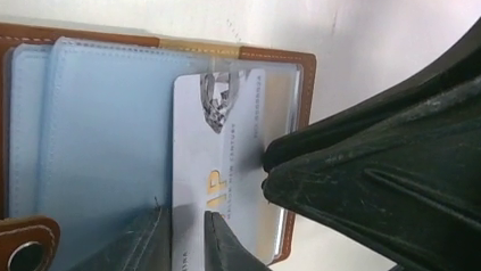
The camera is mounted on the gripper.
To pan the camera from the white credit card at x=218, y=174 toward the pale blue card at x=107, y=108, which way should it turn, left or right?
Answer: left
If a card slides sideways across the lens and the white credit card at x=218, y=174 is still visible after the pale blue card at x=107, y=108 is hidden, which side did the card come from, left or right?
Answer: left
In pixel coordinates where y counts downward from the top row, which of the white credit card at x=218, y=174 or the pale blue card at x=107, y=108 has the smaller y value?
Answer: the pale blue card
